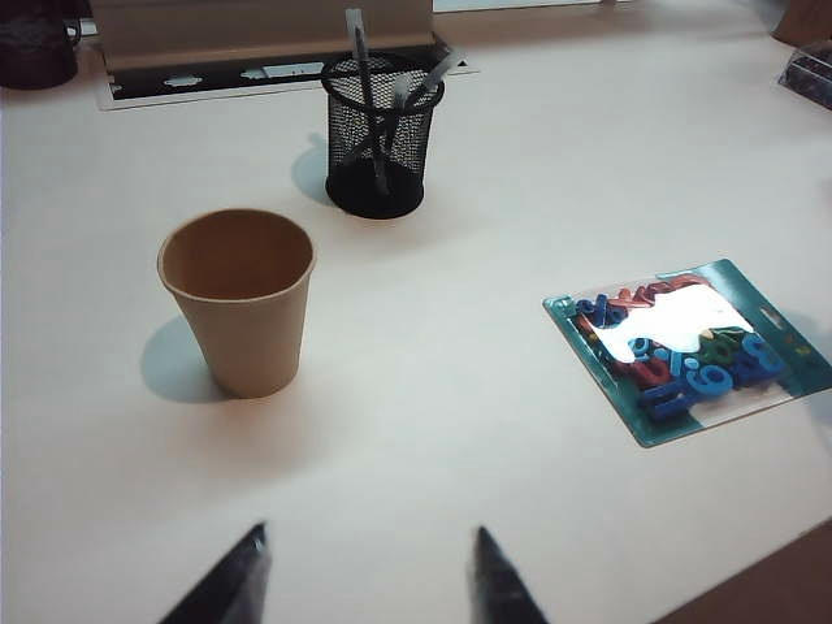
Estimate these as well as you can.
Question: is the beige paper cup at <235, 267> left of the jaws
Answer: yes

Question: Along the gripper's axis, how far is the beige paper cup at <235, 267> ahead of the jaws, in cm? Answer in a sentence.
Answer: The approach depth from the fingertips to the beige paper cup at <235, 267> is about 25.0 cm.

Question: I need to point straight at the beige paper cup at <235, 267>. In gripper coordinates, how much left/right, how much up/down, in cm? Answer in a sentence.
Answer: To line the gripper up with the beige paper cup at <235, 267> in its own frame, it should move 10.5 cm left and 6.4 cm down.

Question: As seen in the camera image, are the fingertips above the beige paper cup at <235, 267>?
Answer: No.

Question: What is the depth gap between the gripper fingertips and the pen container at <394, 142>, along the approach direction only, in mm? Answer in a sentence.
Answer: Ignoring sideways offset, the pen container at <394, 142> is ahead of the fingertips along the gripper's pointing direction by 375 mm.

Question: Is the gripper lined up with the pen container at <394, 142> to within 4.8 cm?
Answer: yes

